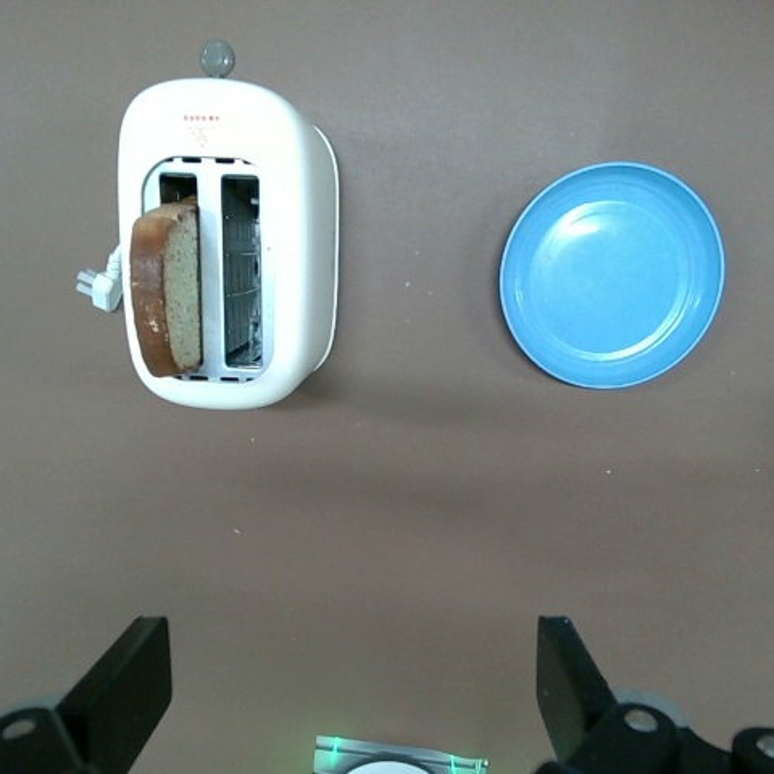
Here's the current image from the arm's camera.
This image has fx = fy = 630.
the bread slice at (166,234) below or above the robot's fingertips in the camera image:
above
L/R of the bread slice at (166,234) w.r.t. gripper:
left
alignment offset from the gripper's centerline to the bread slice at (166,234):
123 millimetres to the left, 137 millimetres up
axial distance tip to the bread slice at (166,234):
211 millimetres
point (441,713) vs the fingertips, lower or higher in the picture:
lower
